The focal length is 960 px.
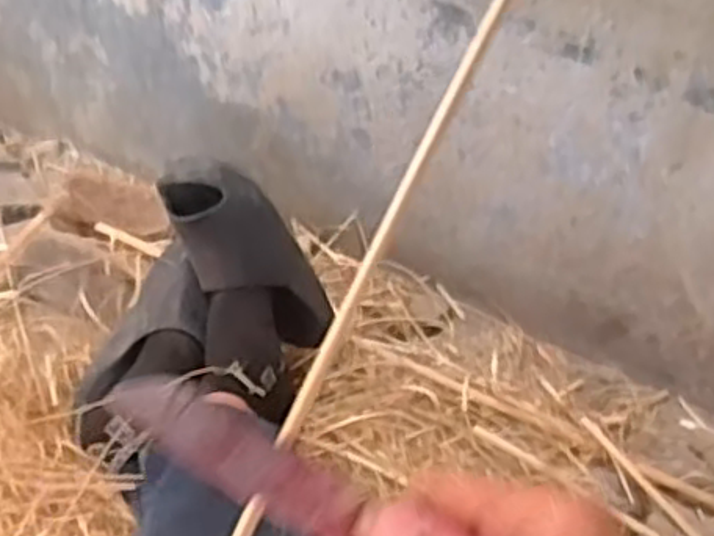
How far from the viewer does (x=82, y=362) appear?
107.6 centimetres

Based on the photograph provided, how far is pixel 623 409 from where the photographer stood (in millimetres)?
1108

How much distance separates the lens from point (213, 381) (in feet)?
3.03

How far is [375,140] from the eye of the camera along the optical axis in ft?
3.87

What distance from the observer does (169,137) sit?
53.83 inches

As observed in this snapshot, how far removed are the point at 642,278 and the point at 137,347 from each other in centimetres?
56.8

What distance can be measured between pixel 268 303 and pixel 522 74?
0.36 m

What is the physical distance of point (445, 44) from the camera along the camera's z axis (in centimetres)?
104.6

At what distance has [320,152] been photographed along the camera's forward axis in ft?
4.05

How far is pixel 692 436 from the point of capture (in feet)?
3.59

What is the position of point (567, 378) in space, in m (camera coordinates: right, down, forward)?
(0.262, 0.137, 1.171)

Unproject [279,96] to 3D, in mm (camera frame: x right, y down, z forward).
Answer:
(-93, -213, 1219)

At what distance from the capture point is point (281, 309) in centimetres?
104.8

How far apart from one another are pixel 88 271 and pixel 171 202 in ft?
0.76

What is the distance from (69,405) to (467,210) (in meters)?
0.50

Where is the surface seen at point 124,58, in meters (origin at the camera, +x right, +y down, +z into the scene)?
(-0.305, -0.277, 1.321)

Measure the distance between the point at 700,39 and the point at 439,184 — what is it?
0.37 metres
